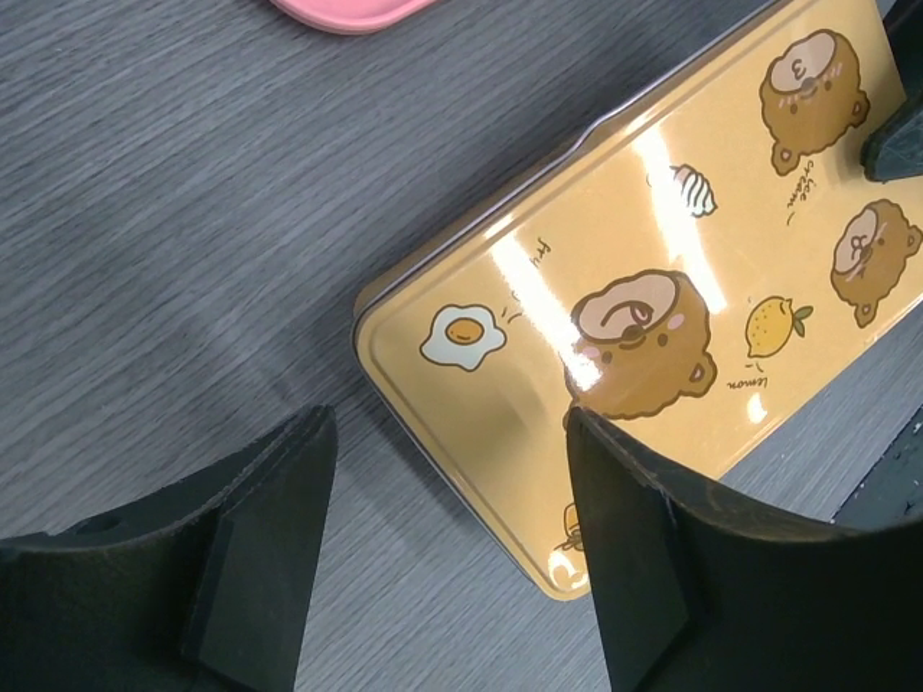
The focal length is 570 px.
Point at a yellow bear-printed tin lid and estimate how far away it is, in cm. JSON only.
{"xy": [678, 281], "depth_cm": 17.1}
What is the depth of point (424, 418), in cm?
15.7
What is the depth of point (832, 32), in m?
0.166
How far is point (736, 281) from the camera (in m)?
0.177
